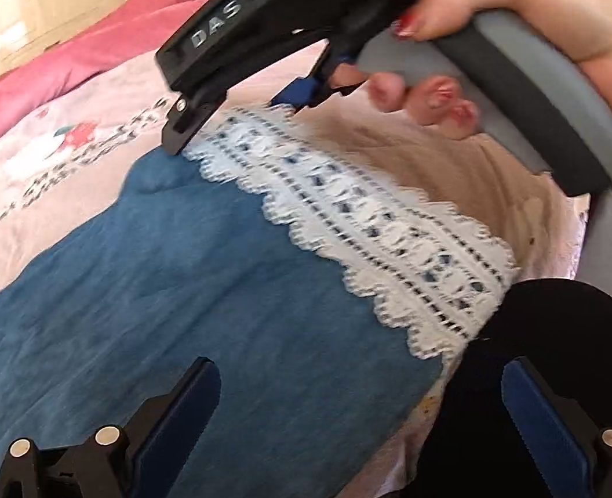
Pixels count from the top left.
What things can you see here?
I can see blue fabric with white lace trim, a pink patterned cloth, a hand holding a black and grey gripper tool, and gripper jaws at the bottom.
Is it the point at (551, 90) or the point at (129, 228) that's farther from the camera?
The point at (129, 228)
Does the gap between the lens and the point at (226, 165) exceed 20 inches?
No
I need the actual distance from the blue pants at (156, 314) to the point at (209, 489), not the on-screen one. I need it in inches.
3.1 inches
From where this photo was taken, how far away is the blue pants at (156, 314), in inches?
5.9 inches
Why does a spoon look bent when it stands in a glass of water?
Light changes direction as it passes between water and air, which is called refraction.
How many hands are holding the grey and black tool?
One hand can be seen holding the tool.
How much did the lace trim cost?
Can't tell from the photo.
